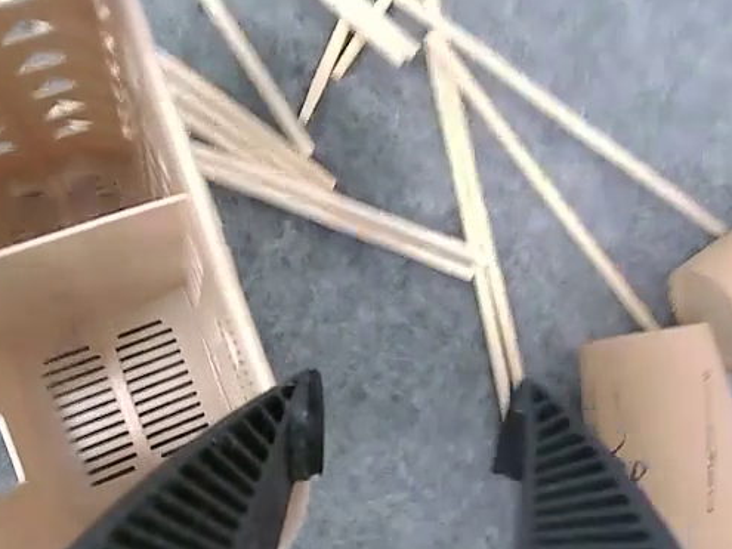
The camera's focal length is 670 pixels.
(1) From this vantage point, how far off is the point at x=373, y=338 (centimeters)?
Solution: 29.6 centimeters.
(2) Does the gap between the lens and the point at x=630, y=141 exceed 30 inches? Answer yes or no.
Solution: No
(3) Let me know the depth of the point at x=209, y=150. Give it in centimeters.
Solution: Close to 28.9 centimeters.
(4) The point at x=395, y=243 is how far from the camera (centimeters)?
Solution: Estimated at 30.4 centimeters.
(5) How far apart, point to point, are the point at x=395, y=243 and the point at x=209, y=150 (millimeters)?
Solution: I'd say 91 millimeters.
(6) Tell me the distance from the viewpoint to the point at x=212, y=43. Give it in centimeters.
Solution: Roughly 29.6 centimeters.
